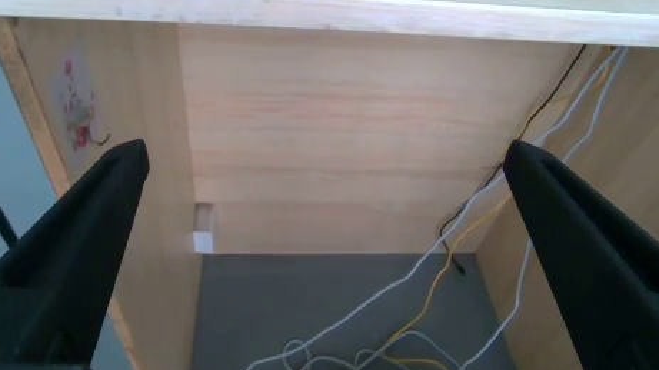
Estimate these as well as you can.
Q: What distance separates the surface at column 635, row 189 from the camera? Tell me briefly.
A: Roughly 82.2cm.
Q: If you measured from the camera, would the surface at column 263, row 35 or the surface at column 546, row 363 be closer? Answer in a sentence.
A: The surface at column 263, row 35 is closer to the camera.
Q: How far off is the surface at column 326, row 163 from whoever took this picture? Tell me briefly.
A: 100.2cm from the camera.
